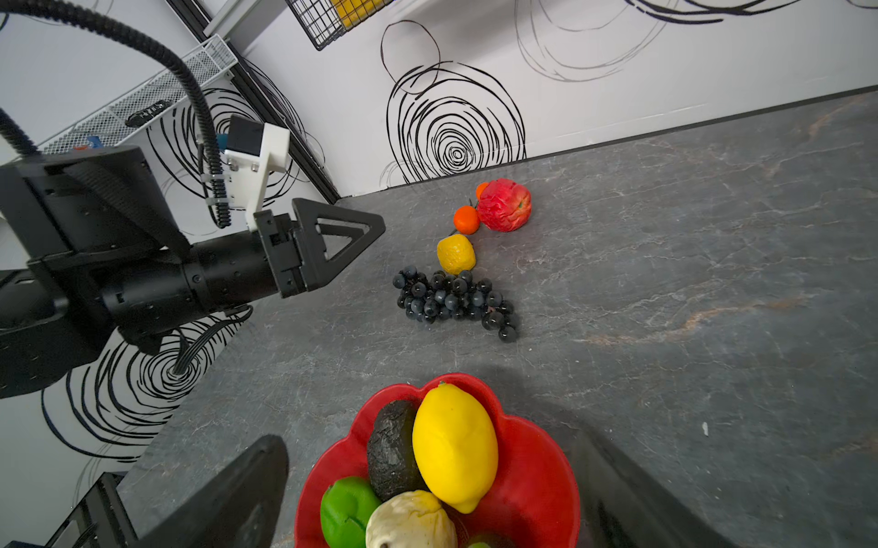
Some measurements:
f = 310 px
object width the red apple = 2.9 in
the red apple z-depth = 16.4 in
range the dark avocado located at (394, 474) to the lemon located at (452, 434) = 2.6 in
